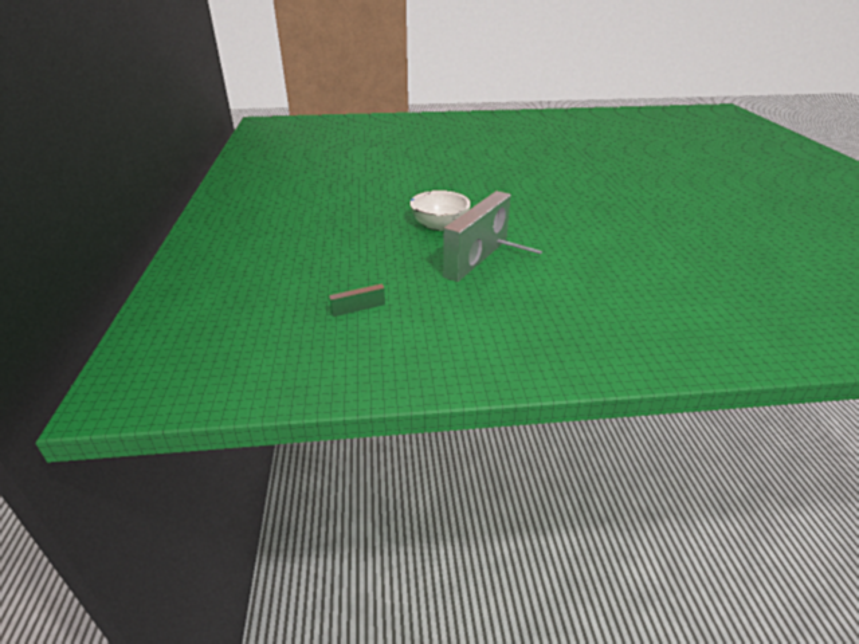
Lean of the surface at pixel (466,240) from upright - 3 deg
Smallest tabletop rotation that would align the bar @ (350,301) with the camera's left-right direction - 24 deg
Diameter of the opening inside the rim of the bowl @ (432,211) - 0.08 m
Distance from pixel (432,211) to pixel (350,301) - 0.29 m
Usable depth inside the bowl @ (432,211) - 0.03 m
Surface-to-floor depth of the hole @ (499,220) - 0.01 m
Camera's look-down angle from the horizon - 36 deg
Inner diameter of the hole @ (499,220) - 0.04 m
